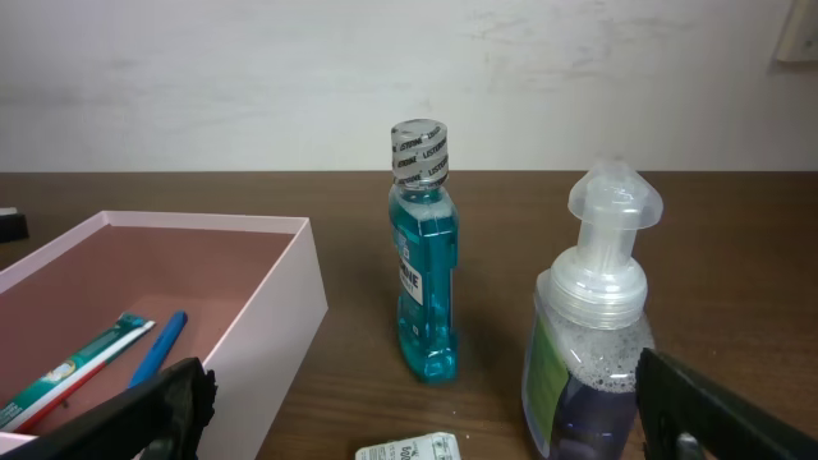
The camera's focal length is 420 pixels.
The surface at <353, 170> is 0.0cm above the table.
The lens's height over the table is 24.3cm.
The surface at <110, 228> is 8.2cm above the table.
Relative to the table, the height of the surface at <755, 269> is 0.0cm.
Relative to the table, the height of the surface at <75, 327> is 2.1cm.
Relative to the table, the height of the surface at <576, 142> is 4.4cm.
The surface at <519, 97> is 10.7cm above the table.
